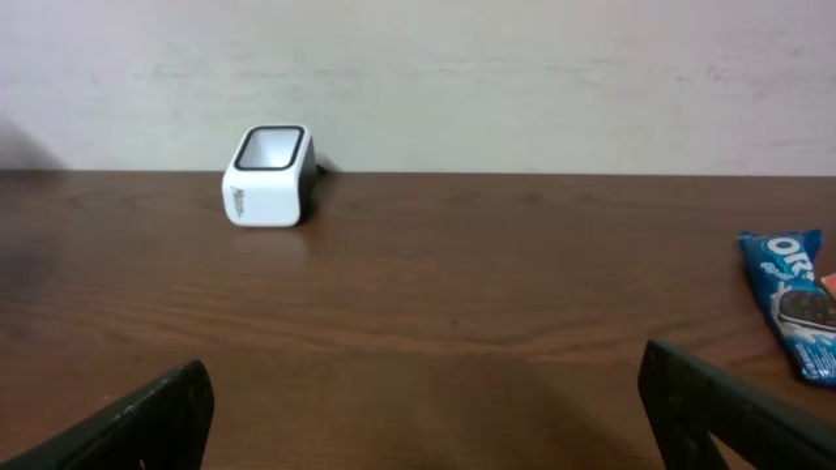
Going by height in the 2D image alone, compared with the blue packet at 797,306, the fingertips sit lower.
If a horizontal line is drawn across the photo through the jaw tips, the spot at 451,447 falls below it.
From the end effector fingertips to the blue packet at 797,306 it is 36 cm.
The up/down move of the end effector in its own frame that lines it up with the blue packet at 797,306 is 11 cm down.
